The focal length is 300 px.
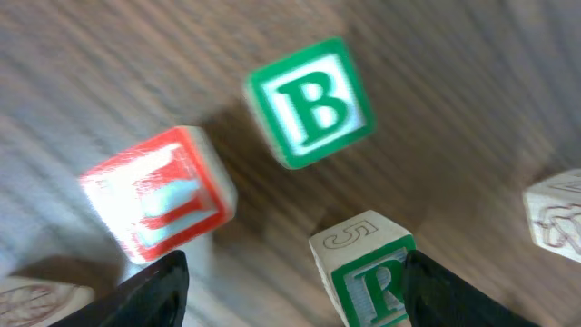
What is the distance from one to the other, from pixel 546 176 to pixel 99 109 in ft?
0.623

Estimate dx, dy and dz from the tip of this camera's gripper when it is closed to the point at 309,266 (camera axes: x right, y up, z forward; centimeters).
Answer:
(0.8, -0.9, 2.6)

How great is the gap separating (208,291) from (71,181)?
0.065 m

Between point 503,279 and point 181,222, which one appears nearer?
point 181,222

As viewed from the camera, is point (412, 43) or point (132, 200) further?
point (412, 43)

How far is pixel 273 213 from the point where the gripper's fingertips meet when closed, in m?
0.026

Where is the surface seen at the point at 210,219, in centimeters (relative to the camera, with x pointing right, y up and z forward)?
(-2.3, -1.6, 8.3)

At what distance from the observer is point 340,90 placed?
3.35 inches

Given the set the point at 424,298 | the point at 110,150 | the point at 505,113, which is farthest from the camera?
the point at 505,113

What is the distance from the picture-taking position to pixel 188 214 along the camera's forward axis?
8.2 cm

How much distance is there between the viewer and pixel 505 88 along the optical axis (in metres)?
0.126

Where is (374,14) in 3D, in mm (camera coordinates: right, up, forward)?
(32, 58, 114)

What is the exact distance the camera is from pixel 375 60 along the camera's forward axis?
4.56 inches

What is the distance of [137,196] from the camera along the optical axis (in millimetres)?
79

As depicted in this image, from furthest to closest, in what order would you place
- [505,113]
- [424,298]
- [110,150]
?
1. [505,113]
2. [110,150]
3. [424,298]

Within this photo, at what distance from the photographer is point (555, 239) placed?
0.414 feet

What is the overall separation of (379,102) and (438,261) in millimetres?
75

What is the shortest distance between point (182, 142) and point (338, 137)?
0.044 meters

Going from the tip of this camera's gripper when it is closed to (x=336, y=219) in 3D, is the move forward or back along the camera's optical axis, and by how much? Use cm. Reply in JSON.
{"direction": "forward", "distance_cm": 2.6}

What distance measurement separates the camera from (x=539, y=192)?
0.419ft

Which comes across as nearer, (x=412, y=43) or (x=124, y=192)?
(x=124, y=192)

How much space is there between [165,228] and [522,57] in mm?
155

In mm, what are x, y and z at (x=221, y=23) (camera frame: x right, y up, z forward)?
(-26, 51, 106)

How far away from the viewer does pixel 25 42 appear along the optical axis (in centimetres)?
9.8

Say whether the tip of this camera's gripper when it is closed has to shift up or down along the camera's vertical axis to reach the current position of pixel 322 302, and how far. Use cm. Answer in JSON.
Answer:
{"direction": "down", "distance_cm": 2.5}

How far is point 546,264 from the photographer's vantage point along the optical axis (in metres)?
0.140
